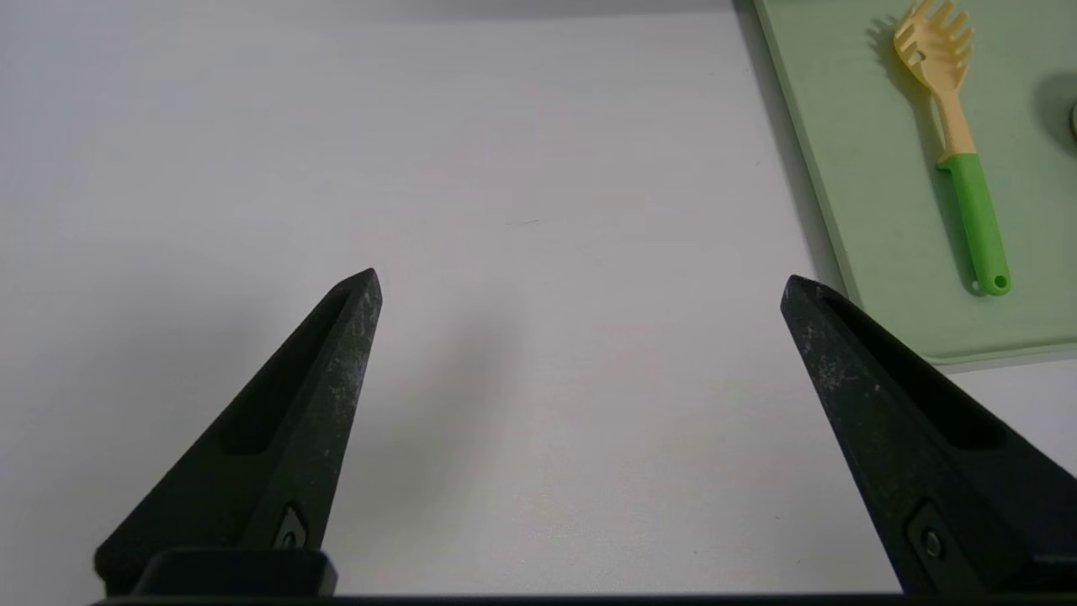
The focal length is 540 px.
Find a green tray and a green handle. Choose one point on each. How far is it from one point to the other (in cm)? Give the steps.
Green tray: at (858, 102), depth ~ 30.1 cm
Green handle: at (962, 165), depth ~ 27.6 cm
Offset in the image plane ~ 5.7 cm
Depth offset = 30.1 - 27.6 = 2.5 cm
Distance = sqrt(offset in the image plane**2 + depth offset**2) = sqrt(5.7**2 + 2.5**2) = 6.2 cm
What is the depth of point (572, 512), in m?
0.22
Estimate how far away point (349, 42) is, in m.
0.29
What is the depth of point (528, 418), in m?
0.23
